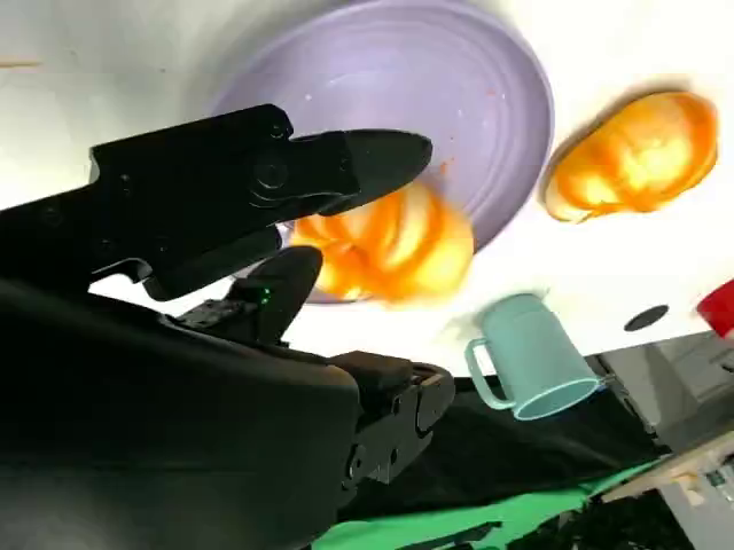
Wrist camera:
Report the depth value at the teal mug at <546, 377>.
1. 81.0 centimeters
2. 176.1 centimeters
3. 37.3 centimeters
3.

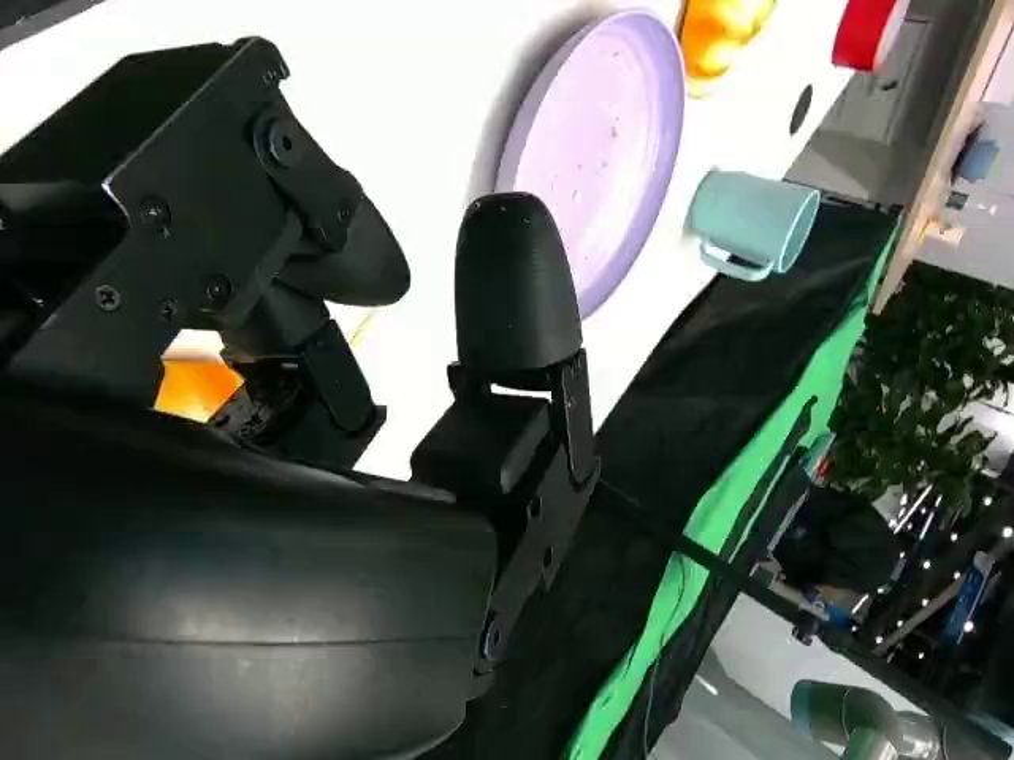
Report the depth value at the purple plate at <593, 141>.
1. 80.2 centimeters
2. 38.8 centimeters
2.

